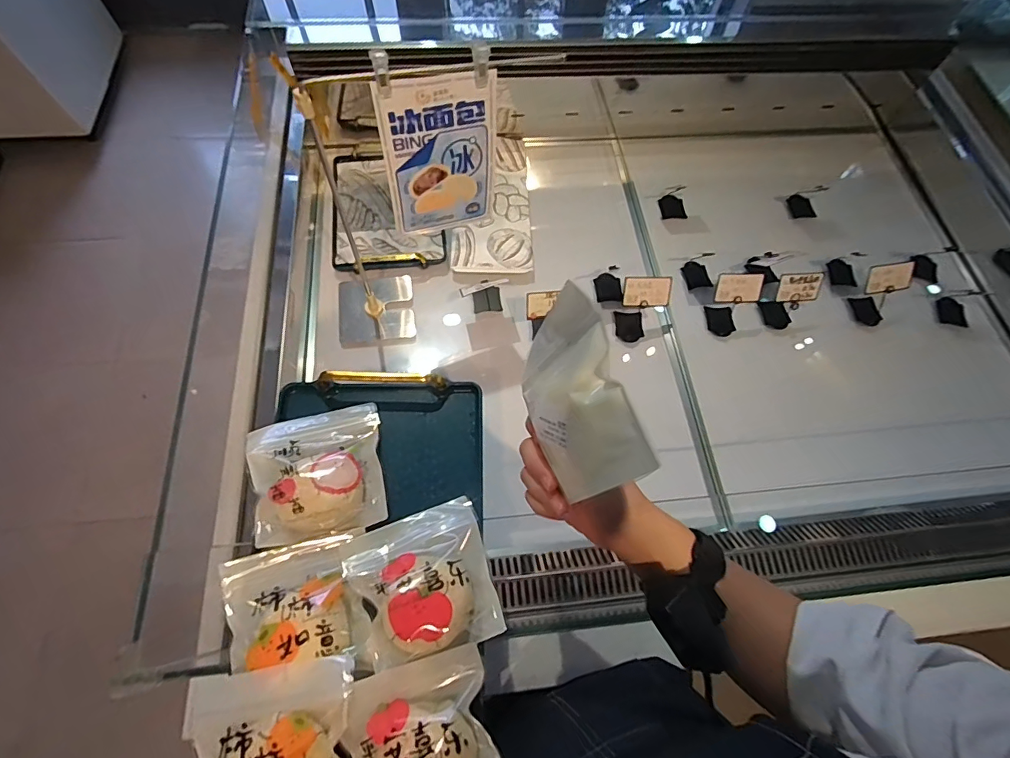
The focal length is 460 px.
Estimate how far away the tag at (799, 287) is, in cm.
84.6
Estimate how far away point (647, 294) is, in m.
0.819
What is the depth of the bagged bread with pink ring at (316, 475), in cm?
45.4
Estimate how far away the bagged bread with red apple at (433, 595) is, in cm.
41.9
